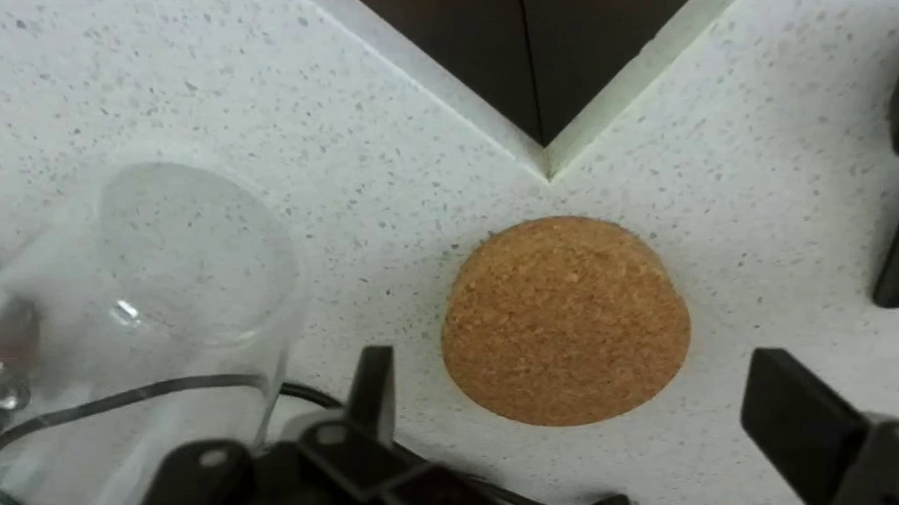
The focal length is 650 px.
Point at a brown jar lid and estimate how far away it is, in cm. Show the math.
Position in the image: (568, 313)
Edges: (445, 321), (689, 321)
Span in the image = 689 − 445 = 244 px
True span ≈ 10.8 cm
Depth = focal length × true span / span in the image = 650 × 10.8 / 244 = 28.8 cm
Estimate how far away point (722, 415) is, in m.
0.369
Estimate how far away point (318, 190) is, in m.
0.292
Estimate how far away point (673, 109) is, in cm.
26.0
